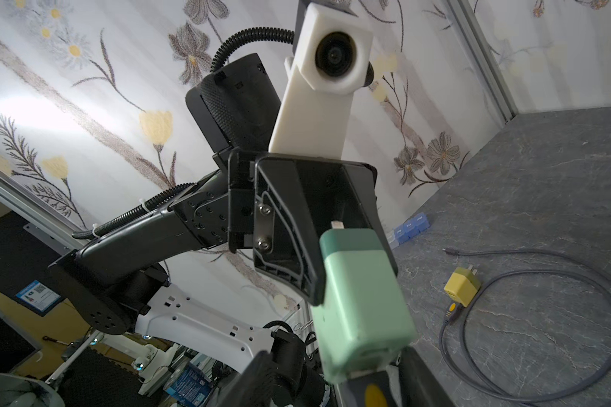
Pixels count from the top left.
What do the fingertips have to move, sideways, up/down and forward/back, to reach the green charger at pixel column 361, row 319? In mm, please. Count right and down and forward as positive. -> 9, -25, -2
